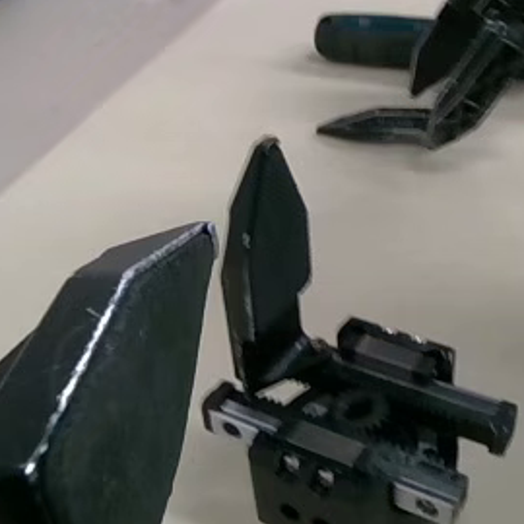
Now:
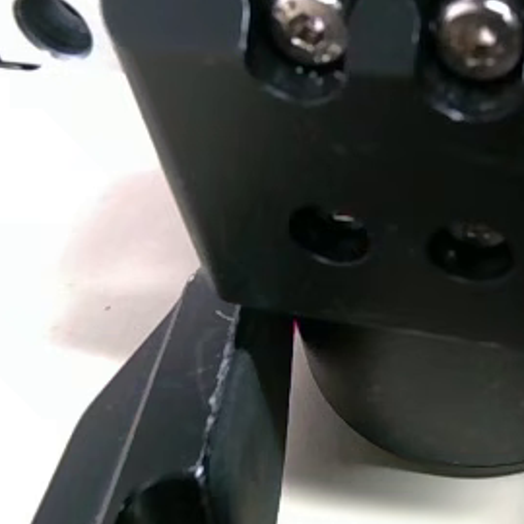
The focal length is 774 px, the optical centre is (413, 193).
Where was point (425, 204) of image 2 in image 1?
[319, 516]
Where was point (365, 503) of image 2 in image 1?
out of view
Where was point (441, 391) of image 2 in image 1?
out of view
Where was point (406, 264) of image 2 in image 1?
out of view
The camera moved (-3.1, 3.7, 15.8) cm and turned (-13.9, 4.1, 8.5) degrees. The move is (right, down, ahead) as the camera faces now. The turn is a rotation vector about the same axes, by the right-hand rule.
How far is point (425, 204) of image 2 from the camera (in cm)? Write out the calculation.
In image 1: (319, 516)
Lens distortion: small
With the camera's turn undone = (319, 516) rotated by (13.9, -4.1, -8.5) degrees = (303, 328)
Parallax in y = 328 - 204 = 124 px
Pixels from centre = 328 - 193 = 135 px
Depth = (focal length · move down - pixels from centre · move ahead) / parallax = (774 · 3.7 - 135 · 15.8) / 124 = (2863.8 - 2133) / 124 = 730.8 / 124 = 5.9 cm
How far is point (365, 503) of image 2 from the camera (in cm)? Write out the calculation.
In image 1: out of view, so can't triangulate
Depth ≈ 8.7 cm
